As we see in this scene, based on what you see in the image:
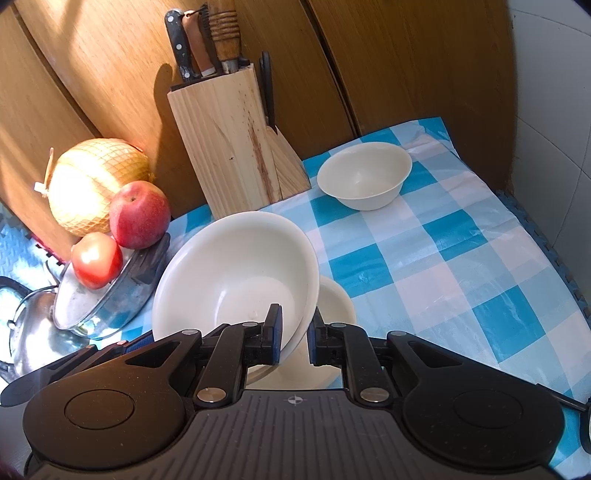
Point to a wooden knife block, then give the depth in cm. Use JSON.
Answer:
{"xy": [229, 136], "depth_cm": 32.5}

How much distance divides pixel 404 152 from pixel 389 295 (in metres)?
0.175

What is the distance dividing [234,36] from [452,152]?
329mm

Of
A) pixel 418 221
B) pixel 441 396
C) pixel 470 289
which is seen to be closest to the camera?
pixel 441 396

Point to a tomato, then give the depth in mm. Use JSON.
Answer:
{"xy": [96, 259], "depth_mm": 263}

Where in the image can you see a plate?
[334, 307]

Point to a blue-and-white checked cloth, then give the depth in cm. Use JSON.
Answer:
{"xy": [436, 266], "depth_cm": 24.2}

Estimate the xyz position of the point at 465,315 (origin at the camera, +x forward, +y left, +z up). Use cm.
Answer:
(20.1, -14.8, -5.6)

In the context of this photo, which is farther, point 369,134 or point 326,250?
point 369,134

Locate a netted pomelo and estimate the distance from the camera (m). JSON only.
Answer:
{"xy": [92, 184], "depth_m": 0.278}

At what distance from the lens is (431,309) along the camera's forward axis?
0.716ft

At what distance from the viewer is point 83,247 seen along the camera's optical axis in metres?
0.259

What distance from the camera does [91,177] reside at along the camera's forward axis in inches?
10.87

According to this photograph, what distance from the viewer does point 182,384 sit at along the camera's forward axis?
67mm

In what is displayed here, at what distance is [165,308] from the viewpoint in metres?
0.162

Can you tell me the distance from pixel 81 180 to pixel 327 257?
0.326m

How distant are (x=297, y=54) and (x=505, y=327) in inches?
16.17

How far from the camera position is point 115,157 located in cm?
30.2

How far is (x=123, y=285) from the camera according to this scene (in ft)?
1.024

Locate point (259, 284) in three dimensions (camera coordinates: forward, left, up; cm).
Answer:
(17.6, 2.2, -2.2)

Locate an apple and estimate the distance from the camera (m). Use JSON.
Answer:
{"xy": [139, 214], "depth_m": 0.286}

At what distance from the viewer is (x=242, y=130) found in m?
0.322

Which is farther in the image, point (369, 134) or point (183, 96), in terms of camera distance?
point (369, 134)
